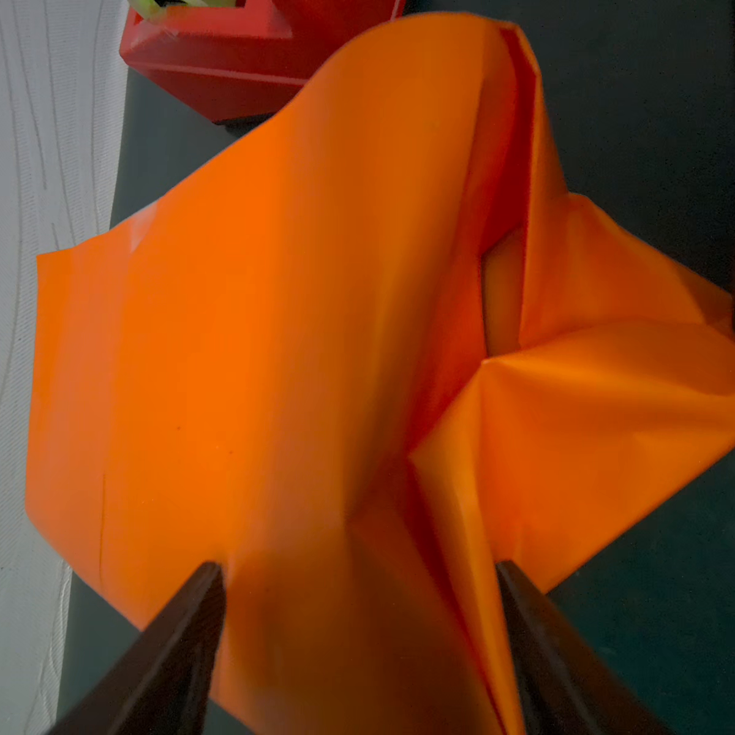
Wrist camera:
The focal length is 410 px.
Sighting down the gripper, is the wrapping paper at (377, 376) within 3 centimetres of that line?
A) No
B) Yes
A
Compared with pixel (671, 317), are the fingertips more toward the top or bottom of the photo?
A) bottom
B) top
A
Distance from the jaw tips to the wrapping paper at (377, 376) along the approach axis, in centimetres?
0.9 centimetres
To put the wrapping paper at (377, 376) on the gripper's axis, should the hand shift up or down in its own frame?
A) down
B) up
B
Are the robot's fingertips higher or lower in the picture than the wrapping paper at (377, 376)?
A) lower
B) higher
A
